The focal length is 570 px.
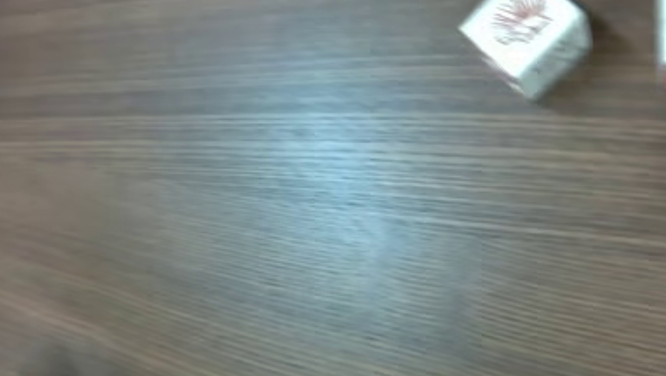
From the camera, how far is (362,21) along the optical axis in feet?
0.85

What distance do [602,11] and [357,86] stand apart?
0.10 m

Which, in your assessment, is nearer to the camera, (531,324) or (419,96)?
(531,324)

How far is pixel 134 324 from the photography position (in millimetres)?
301

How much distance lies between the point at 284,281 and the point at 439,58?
12.1cm

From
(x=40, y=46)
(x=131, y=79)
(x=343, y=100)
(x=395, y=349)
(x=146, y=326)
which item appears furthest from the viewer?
(x=40, y=46)

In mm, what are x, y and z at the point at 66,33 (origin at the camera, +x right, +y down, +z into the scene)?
(-165, -96, 364)

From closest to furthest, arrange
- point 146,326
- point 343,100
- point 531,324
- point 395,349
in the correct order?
point 531,324 < point 395,349 < point 343,100 < point 146,326

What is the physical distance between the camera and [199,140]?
11.74 inches

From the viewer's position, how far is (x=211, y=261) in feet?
0.93

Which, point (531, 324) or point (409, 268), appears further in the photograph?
point (409, 268)

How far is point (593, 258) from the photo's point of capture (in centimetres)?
19.9

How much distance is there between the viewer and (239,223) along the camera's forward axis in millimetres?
278

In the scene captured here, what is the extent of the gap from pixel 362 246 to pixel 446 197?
0.04 m

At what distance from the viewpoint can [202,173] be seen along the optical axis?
0.964 ft

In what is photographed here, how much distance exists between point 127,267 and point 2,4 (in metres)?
0.23

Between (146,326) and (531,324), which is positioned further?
(146,326)

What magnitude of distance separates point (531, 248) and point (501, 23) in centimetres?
8.3

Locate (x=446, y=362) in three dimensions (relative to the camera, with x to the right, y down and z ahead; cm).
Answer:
(4.5, 6.9, 21.9)

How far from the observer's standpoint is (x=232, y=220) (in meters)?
0.28

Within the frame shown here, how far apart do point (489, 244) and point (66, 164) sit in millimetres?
257

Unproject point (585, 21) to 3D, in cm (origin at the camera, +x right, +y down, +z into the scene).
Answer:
(8.7, -5.7, 19.2)

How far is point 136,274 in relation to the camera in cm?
30.6
